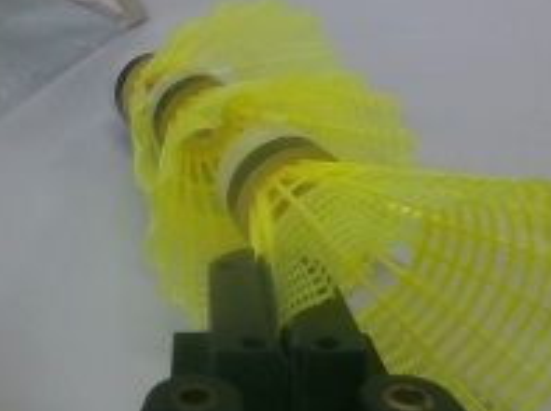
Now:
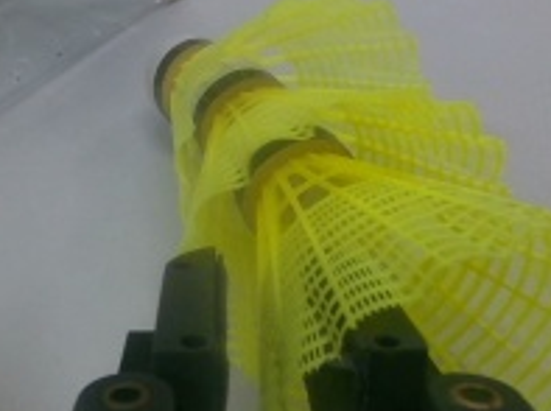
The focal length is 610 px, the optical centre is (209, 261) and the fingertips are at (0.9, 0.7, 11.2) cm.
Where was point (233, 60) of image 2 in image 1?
[181, 68]
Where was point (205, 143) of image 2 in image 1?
[163, 142]
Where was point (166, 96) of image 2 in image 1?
[126, 105]
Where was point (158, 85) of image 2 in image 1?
[118, 95]
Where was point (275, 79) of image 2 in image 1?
[217, 80]
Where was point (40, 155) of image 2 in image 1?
[16, 162]
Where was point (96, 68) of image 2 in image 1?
[67, 85]
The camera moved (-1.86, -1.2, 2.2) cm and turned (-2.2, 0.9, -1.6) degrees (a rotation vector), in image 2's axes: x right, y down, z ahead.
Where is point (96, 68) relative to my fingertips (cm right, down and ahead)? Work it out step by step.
Match in image 1: (67, 85)
Lens distortion: small
Without the rotation = (67, 85) rotated by (2.2, -0.9, 1.6) degrees = (60, 54)
Disparity in x = 60 - 96 = -36 px
Pixels from centre = 60 - 209 = -149 px
Depth = (focal length × move right - pixels from centre × move ahead) / disparity = (610 × (-1.86) - (-149) × 2.2) / (-36) = (-1134.6 - (-327.8)) / (-36) = -806.8 / (-36) = 22.4 cm
Right of the camera = (x - centre x) × depth / focal length = (96 - 209) × 22.4 / 610 = -4.1 cm
Down from the camera = (y - centre y) × depth / focal length = (68 - 261) × 22.4 / 610 = -7.1 cm
From the fingertips = (right, down, depth) - fingertips = (-4.1, -7.1, 22.4) - (0.9, 0.7, 11.2) = (-5.0, -7.8, 11.2) cm
Between the fingers? no
